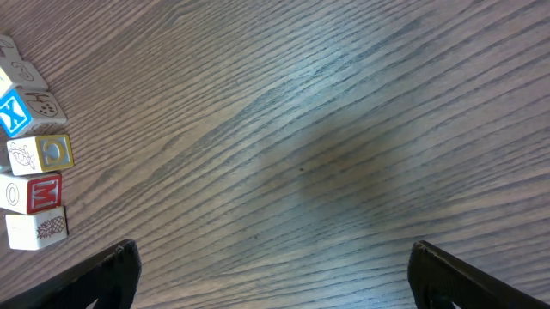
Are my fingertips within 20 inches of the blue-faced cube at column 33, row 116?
Yes.

